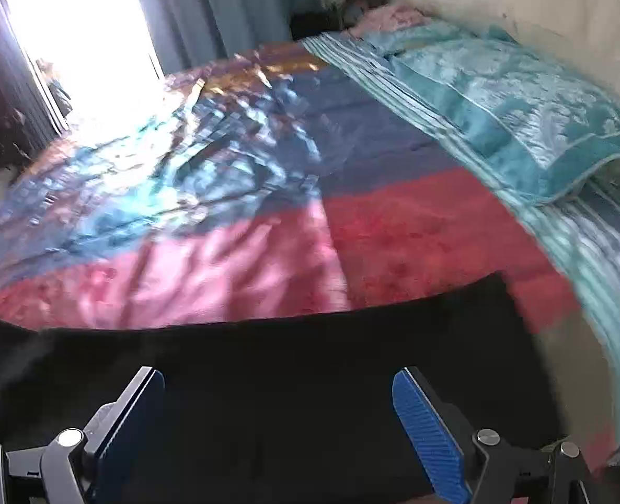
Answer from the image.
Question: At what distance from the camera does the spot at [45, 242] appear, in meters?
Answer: ~0.45 meters

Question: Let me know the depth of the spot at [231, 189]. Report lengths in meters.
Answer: ~0.44 meters

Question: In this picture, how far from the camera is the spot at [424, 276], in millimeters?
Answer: ~286 millimeters

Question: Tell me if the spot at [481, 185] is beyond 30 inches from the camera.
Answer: no

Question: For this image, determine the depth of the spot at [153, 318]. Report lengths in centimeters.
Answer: ~29 centimeters

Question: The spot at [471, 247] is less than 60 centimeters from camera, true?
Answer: yes

